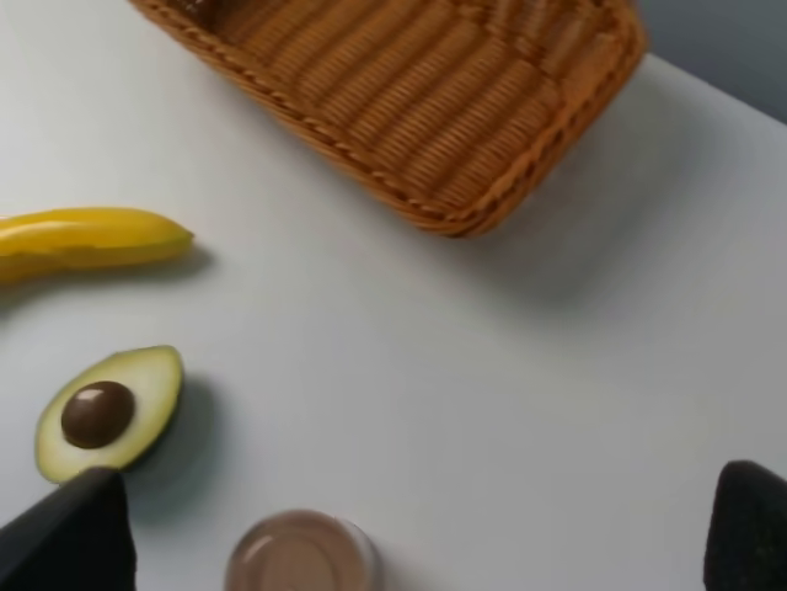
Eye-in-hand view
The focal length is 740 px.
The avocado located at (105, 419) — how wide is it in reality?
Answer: roughly 7.6 centimetres
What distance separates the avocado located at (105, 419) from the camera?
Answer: roughly 38.6 centimetres
